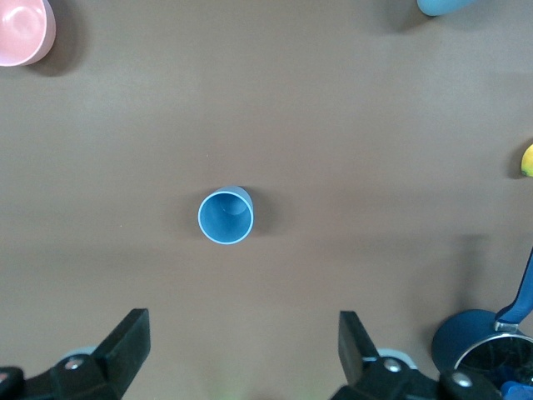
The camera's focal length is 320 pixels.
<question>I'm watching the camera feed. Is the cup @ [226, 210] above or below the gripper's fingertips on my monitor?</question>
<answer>above</answer>
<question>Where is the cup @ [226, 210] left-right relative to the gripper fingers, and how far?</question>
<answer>0.058 m to the left</answer>
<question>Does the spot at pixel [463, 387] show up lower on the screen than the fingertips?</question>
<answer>yes</answer>
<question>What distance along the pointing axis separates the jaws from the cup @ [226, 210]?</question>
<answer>0.398 m</answer>
